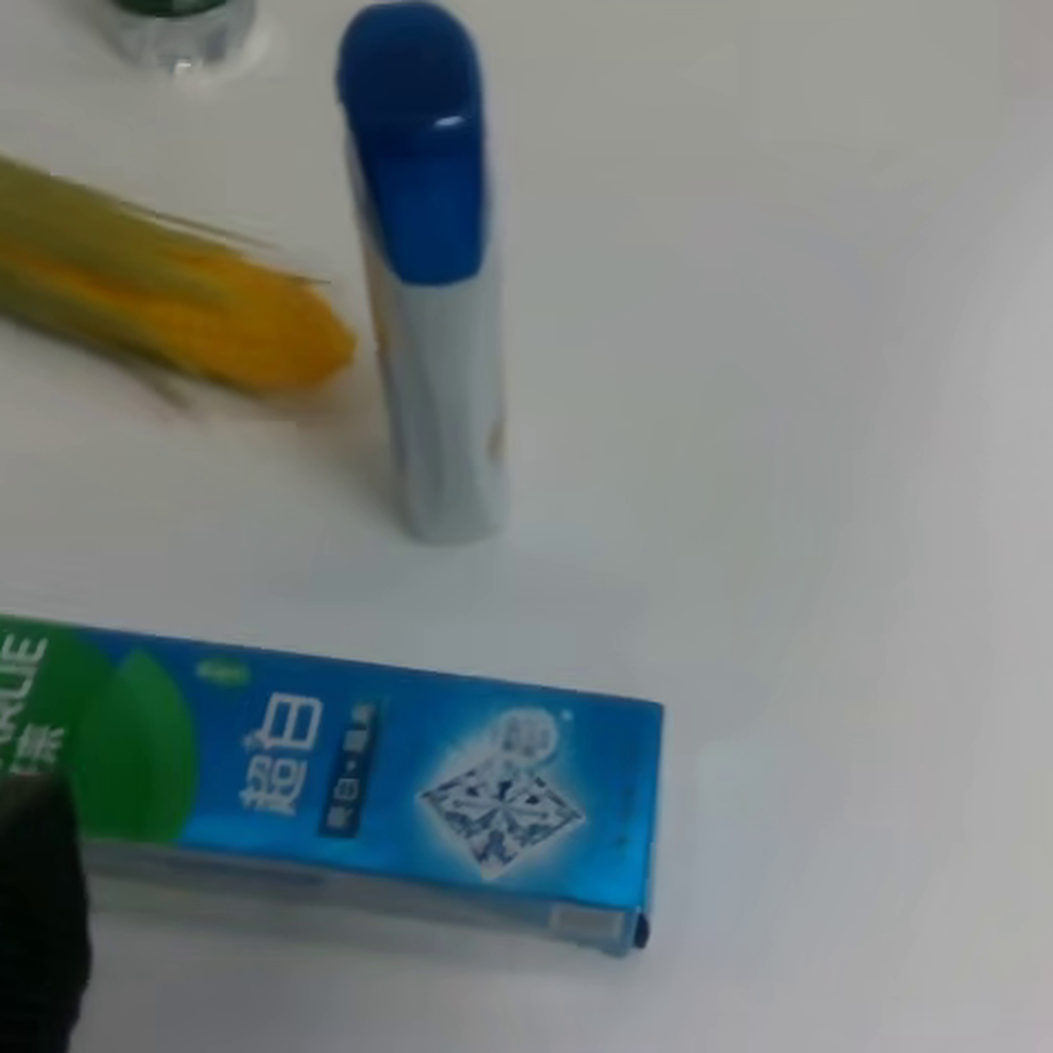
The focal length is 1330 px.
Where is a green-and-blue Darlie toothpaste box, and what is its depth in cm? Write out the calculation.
Pixel: (349, 784)
Opposite edges: (245, 889), (277, 652)
Apparent size = sqrt((277 - 245)**2 + (889 - 652)**2) = 239 px
Actual size ~ 6.2 cm
Depth = focal length * actual size / apparent size = 1330 * 6.2 / 239 = 34.5 cm
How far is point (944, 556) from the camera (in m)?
0.439
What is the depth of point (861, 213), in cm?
52.1
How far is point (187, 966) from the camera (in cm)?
35.7
